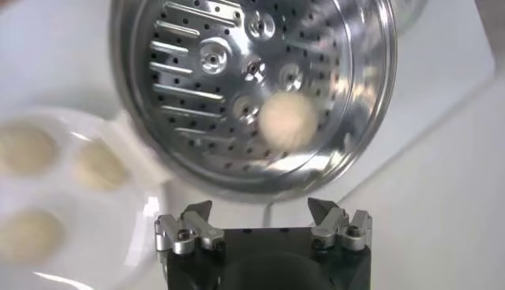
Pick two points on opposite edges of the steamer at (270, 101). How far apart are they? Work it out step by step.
Physical size: about 27.8 cm
Edge pixels: (123, 101), (389, 101)
Size in pixels = 389 - 123 = 266 px
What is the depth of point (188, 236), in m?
0.151
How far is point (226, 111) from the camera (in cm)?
32.3
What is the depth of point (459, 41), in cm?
57.0
